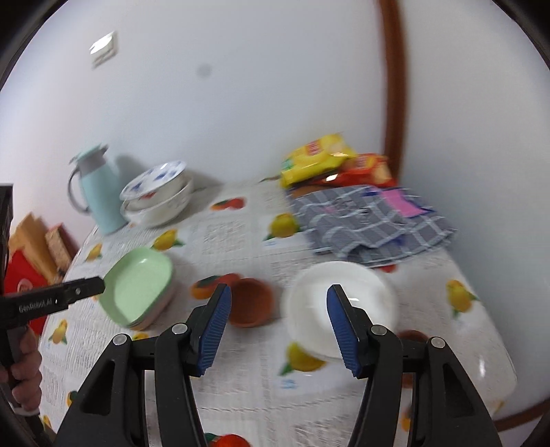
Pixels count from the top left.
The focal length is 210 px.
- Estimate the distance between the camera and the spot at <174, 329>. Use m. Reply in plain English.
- The spot at <174, 329> appears at a camera distance of 0.07 m.
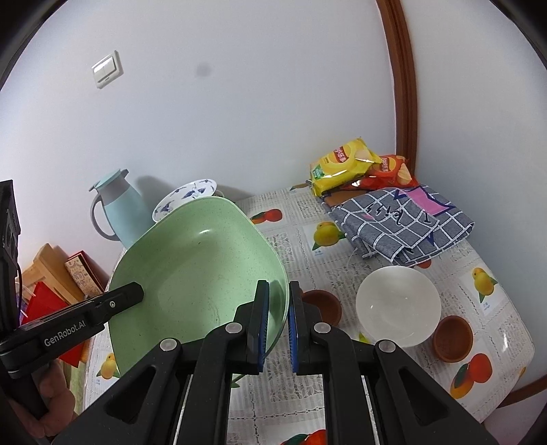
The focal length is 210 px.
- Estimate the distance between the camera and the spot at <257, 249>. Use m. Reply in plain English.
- The spot at <257, 249> appears at a camera distance of 0.14 m.
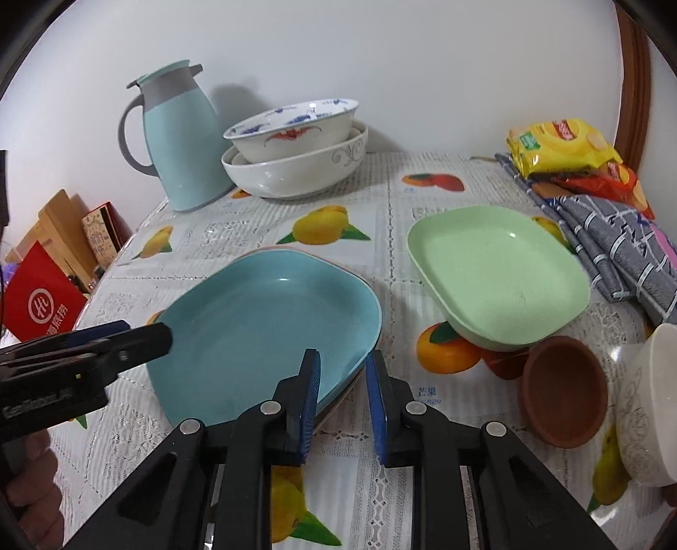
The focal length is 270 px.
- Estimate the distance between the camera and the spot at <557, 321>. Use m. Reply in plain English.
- The spot at <557, 321> appears at a camera distance of 0.15 m.
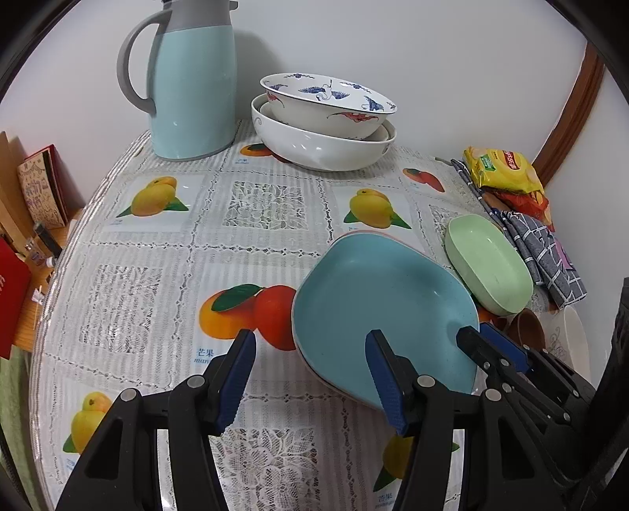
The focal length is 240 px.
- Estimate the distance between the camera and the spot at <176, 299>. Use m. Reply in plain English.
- The spot at <176, 299> appears at a camera distance of 0.17 m.
